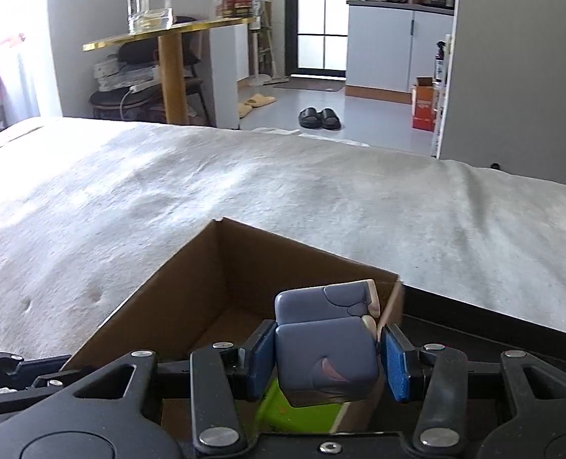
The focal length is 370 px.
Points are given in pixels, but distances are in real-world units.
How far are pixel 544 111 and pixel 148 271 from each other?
1447mm

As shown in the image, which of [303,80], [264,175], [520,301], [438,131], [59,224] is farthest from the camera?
[303,80]

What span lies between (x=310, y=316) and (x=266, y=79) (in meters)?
3.10

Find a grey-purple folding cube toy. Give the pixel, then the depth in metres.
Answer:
(328,344), 0.117 metres

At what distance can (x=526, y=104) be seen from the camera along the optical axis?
1152 millimetres

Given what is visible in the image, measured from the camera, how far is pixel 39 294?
0.36 m

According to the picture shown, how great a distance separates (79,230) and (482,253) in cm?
52.0

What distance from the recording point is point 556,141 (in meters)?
1.16

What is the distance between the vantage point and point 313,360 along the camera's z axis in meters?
0.11

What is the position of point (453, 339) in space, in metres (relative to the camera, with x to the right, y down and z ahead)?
(0.142, 0.094, 0.283)

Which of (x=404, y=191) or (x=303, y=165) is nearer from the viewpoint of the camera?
(x=404, y=191)

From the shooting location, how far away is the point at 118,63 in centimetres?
148.3

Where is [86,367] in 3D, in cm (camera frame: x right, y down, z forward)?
(-11.4, 7.7, 18.3)

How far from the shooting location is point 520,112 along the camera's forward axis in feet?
3.87

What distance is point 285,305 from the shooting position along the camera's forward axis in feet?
0.43

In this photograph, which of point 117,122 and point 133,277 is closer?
point 133,277

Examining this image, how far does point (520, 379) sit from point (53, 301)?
1.364 ft

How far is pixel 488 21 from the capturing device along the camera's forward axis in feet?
3.48
